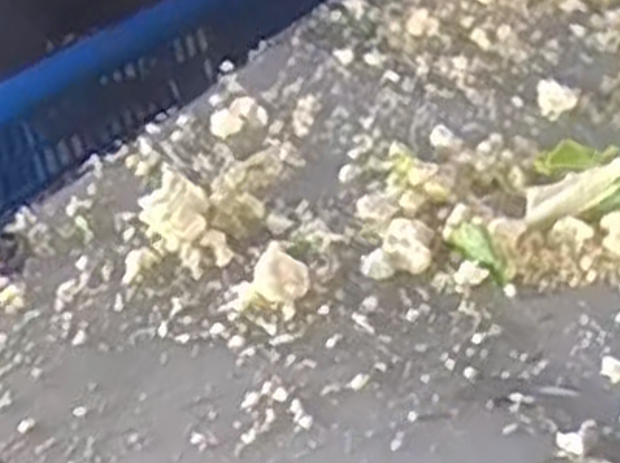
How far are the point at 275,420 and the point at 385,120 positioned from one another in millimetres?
309

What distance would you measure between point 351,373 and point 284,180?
0.204 metres

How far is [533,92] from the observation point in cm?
82.7

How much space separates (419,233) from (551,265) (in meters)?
0.085

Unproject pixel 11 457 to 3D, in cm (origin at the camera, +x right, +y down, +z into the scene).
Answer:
(-15.5, 11.8, 59.2)

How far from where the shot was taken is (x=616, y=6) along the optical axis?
3.021 feet

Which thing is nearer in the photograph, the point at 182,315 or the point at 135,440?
the point at 135,440

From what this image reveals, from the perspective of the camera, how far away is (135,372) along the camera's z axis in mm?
635

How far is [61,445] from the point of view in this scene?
1.950 ft

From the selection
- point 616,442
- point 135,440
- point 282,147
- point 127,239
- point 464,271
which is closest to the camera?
point 616,442

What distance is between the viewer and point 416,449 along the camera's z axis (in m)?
0.557

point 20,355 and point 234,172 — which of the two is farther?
point 234,172

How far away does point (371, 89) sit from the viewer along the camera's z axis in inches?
34.10

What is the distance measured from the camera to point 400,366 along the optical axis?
60.7cm

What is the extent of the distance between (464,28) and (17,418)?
50.4 cm

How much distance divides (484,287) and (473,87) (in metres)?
0.252

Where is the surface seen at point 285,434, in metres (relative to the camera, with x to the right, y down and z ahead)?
(-0.012, 0.105, 0.576)

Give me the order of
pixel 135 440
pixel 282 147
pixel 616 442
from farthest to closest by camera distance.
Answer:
pixel 282 147
pixel 135 440
pixel 616 442

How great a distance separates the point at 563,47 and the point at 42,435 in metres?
0.516

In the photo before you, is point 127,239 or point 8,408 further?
point 127,239

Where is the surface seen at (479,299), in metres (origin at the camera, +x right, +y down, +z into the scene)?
(0.099, 0.040, 0.643)

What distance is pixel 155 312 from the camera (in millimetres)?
675

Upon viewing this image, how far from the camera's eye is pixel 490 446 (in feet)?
1.811
